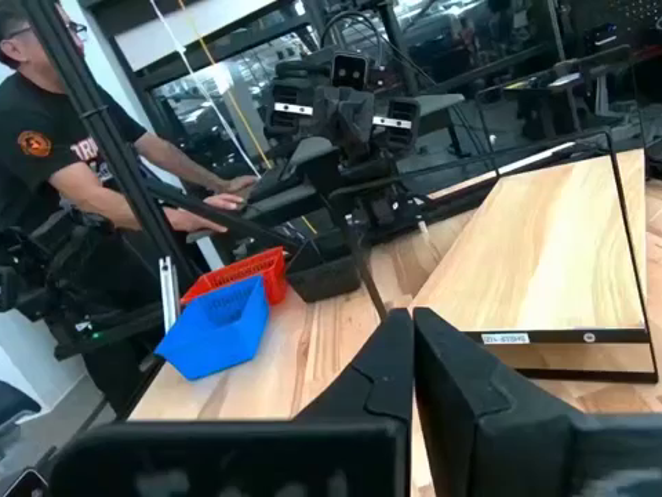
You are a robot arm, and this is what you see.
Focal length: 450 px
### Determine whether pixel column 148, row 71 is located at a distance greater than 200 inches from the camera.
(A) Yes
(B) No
(B) No

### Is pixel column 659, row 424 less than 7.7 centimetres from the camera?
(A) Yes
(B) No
(A) Yes

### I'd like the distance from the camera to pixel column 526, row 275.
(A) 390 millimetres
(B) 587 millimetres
(A) 390 millimetres

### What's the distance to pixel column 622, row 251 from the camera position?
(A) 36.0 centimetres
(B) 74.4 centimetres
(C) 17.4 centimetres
(A) 36.0 centimetres

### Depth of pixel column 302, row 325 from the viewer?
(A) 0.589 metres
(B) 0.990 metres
(A) 0.589 metres

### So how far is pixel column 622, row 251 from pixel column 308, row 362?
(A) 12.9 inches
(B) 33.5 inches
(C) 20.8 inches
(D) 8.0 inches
(A) 12.9 inches

